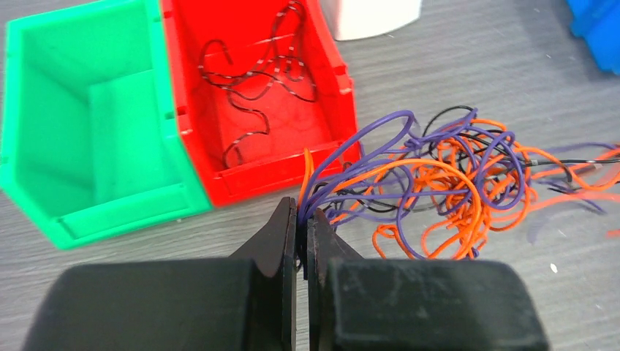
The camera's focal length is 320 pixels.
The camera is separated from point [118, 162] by 11.4 in.
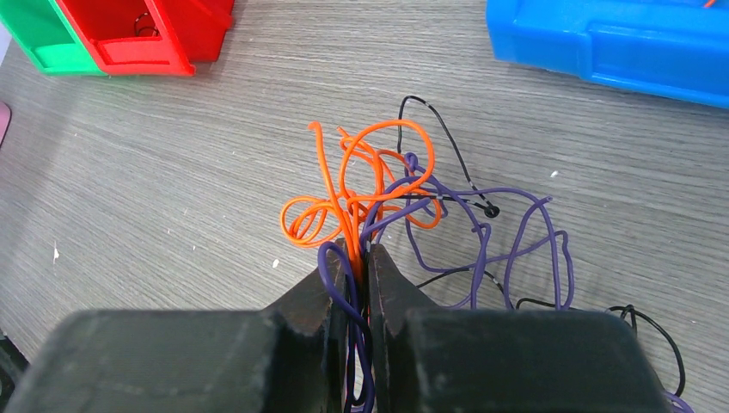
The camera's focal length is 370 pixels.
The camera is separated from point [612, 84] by 6.1 in.
